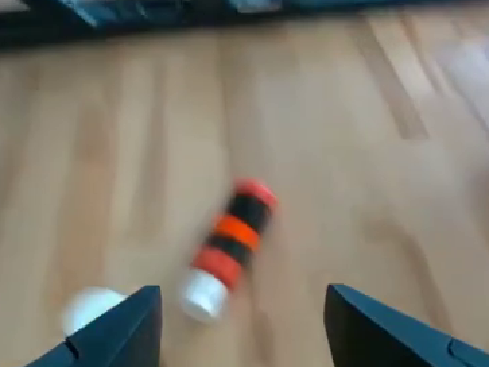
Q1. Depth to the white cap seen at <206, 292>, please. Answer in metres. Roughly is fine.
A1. 0.27 m

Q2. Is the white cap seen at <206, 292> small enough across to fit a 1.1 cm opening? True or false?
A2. false

